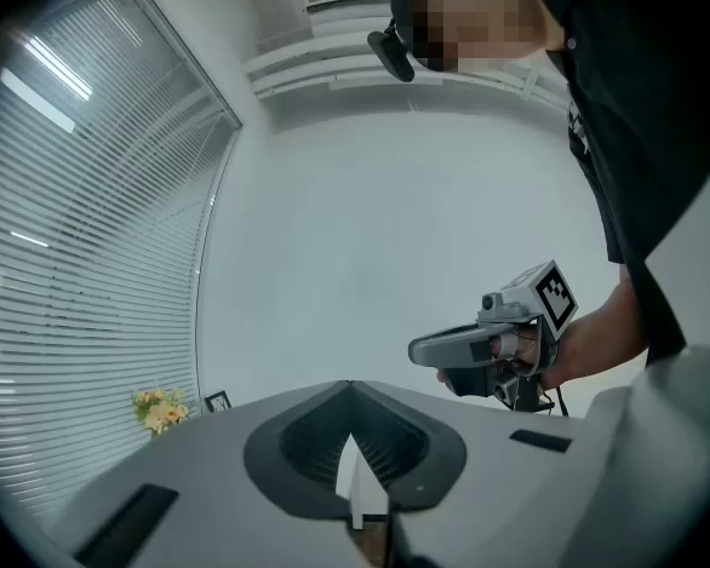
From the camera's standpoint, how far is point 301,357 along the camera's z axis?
82.2 centimetres

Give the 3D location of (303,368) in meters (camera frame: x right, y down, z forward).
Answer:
(-0.248, 0.408, 0.811)

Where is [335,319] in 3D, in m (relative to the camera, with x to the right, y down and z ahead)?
(-0.094, 0.164, 0.839)

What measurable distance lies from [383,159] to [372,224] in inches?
18.37

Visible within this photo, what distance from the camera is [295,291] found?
88.6cm

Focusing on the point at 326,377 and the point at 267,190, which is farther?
the point at 267,190

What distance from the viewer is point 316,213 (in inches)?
37.73

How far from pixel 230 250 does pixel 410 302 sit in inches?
36.64

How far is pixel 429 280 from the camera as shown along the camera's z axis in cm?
81.3

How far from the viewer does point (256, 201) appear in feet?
3.445

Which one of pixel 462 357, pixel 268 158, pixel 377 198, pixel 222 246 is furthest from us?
pixel 268 158

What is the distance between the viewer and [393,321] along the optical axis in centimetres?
80.2

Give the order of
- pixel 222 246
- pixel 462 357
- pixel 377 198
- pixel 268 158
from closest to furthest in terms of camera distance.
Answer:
1. pixel 462 357
2. pixel 222 246
3. pixel 377 198
4. pixel 268 158

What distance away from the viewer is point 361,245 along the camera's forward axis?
892 millimetres

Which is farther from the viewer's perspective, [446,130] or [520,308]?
[446,130]

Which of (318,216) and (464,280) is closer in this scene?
(464,280)

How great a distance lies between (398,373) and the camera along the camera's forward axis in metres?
0.752

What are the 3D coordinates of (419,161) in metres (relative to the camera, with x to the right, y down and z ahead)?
(0.383, -0.730, 0.942)

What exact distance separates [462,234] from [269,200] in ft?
3.677

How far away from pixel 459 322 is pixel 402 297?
0.290m

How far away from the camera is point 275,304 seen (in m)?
0.885

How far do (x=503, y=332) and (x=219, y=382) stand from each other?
1.000 meters

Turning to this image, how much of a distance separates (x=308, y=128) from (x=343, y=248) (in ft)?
3.517
